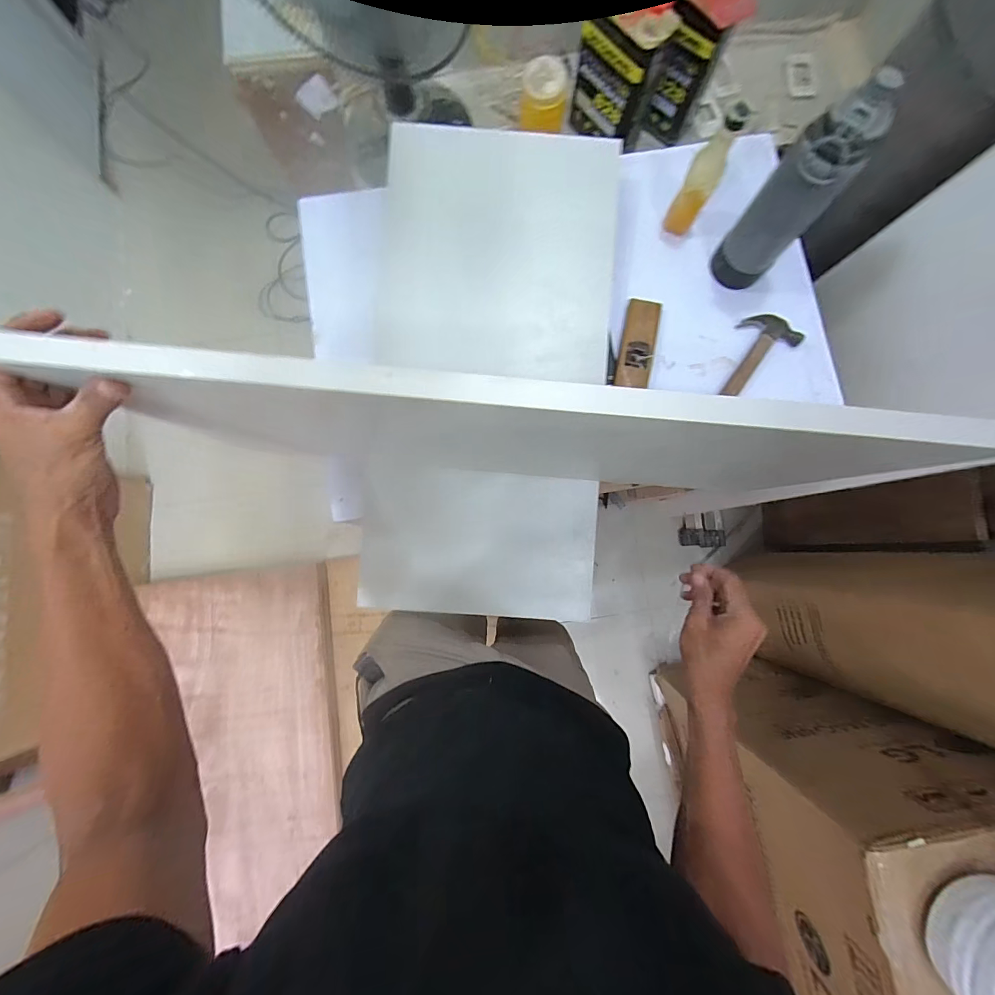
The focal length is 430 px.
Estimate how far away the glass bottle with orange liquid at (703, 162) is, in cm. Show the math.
Opposite edges: (741, 101), (673, 236)
True size: about 23.3 cm
Apparent size = sqrt((741 - 673)^2 + (236 - 101)^2) = 151 px
Distance from the camera = focal length * true size / apparent size = 430 * 23.3 / 151 = 66.4 cm
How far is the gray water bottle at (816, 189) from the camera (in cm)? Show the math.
Opposite edges: (901, 73), (715, 280)
True size: about 39.7 cm
Apparent size = sqrt((901 - 715)^2 + (280 - 73)^2) = 278 px
Distance from the camera = focal length * true size / apparent size = 430 * 39.7 / 278 = 61.4 cm
